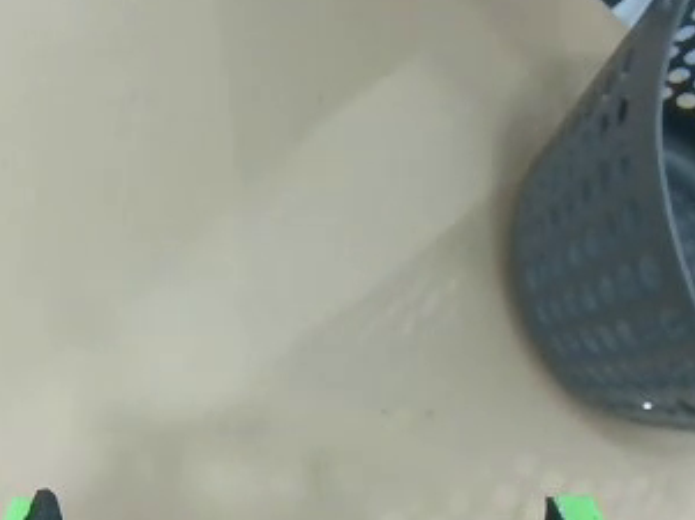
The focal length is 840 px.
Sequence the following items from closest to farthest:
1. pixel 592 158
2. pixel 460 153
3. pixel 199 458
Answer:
pixel 592 158 → pixel 199 458 → pixel 460 153

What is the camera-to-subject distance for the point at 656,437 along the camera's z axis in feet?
1.613

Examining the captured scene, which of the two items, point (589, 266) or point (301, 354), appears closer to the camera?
point (589, 266)

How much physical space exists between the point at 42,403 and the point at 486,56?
34.0cm

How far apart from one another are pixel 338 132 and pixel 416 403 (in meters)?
0.162

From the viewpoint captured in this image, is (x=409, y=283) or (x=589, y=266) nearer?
(x=589, y=266)

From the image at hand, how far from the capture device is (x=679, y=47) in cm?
44.7

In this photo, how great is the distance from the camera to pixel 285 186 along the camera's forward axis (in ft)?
1.554

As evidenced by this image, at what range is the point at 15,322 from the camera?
0.422 m

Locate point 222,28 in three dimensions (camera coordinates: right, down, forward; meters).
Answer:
(-0.074, -0.139, 0.488)

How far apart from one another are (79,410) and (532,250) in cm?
25.5

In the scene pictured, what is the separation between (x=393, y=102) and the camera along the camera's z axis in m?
0.501

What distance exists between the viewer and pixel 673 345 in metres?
0.323

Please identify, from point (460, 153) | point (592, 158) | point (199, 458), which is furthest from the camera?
point (460, 153)

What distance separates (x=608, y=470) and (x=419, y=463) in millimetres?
122

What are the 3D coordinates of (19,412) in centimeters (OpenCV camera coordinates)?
(-17.2, 8.0, 41.2)

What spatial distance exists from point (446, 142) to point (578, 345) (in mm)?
153

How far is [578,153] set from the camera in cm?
38.3

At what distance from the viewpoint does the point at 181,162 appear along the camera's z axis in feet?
1.518

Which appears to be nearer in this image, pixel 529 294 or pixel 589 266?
pixel 589 266

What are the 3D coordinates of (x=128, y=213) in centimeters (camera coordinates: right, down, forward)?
(-12.0, -2.6, 45.0)

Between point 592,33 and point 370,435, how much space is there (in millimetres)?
311

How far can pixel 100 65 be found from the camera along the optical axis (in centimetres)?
46.6
